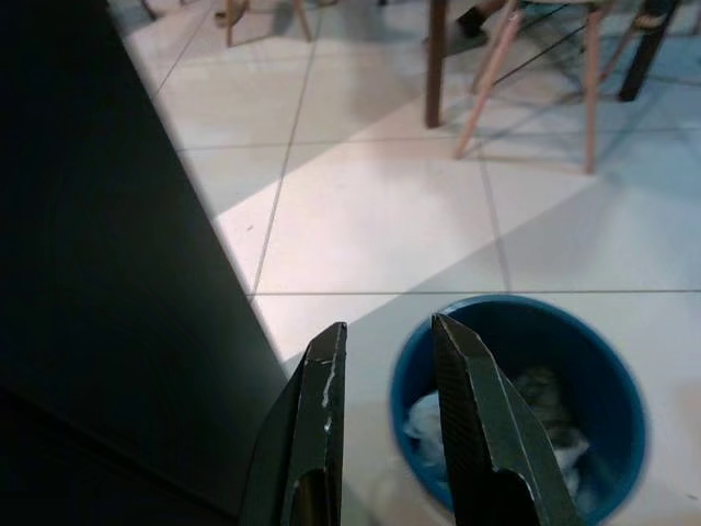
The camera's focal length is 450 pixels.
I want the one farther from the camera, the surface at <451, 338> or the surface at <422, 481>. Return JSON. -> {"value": "surface at <422, 481>"}
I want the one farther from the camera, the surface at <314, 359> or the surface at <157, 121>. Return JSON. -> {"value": "surface at <157, 121>"}
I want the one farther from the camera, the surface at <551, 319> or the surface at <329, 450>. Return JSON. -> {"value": "surface at <551, 319>"}
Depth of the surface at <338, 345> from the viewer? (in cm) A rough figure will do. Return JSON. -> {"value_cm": 10}
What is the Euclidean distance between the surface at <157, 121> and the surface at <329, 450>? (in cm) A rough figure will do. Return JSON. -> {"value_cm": 20}
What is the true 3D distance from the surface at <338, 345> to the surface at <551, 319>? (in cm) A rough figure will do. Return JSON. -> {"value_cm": 55}
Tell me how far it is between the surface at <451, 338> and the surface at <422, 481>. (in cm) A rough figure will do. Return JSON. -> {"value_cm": 43}
